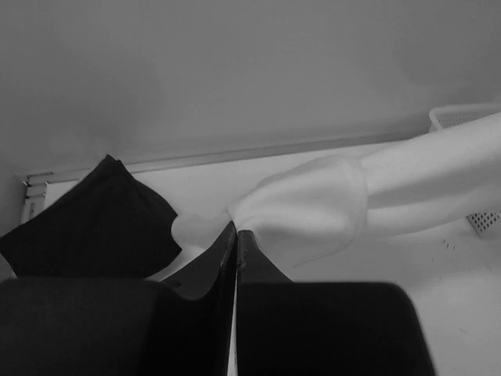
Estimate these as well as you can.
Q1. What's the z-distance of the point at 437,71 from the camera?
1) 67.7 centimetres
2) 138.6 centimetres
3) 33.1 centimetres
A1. 1

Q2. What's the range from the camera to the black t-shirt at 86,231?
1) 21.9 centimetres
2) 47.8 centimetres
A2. 2

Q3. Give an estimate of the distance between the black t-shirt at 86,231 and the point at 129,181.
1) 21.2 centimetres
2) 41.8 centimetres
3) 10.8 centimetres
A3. 3

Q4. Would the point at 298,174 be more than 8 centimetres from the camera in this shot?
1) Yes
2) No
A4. 1

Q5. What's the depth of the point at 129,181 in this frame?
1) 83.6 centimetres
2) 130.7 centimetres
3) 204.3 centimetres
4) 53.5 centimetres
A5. 4

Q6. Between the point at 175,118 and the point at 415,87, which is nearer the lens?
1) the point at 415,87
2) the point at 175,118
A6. 2

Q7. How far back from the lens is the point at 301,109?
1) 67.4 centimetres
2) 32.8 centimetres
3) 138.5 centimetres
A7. 1

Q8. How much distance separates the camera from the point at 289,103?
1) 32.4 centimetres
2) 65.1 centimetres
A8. 2

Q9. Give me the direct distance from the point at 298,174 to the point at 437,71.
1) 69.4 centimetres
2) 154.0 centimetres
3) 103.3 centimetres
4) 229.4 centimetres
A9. 1

